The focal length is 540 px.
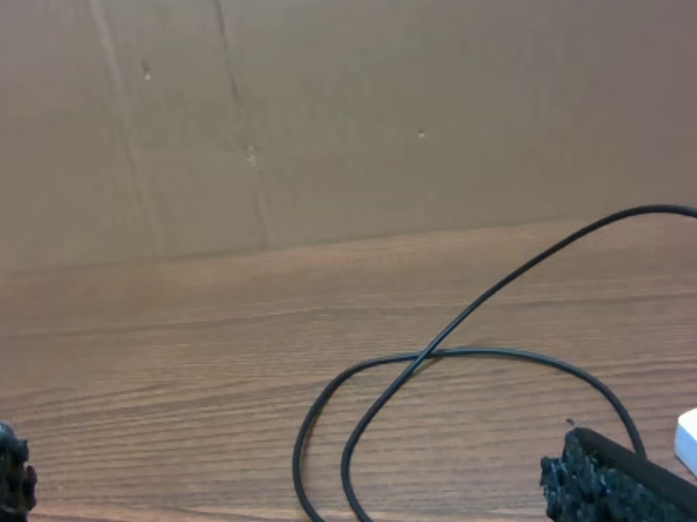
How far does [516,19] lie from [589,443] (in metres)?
0.53

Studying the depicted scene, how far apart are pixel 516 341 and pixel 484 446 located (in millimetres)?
114

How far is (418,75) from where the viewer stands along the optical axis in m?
0.56

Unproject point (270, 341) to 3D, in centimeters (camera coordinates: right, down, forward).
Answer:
(-6.9, 7.1, 47.1)

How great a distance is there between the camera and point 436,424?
35.9 centimetres

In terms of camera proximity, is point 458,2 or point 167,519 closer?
point 167,519

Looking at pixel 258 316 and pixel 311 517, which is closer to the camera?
pixel 311 517

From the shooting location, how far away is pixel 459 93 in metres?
0.57

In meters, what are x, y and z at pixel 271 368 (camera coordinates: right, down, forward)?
(-0.063, 0.087, 0.436)

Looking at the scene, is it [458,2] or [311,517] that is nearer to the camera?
[311,517]

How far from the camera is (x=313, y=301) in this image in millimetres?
525

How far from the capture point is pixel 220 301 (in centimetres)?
55.0

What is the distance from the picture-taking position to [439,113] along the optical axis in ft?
1.89

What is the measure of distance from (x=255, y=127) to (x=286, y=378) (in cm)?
30.5

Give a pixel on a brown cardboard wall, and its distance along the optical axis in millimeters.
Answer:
[305,95], 581 millimeters

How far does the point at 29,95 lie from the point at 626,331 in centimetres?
66.1

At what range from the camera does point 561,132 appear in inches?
22.60

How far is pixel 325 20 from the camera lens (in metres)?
0.55
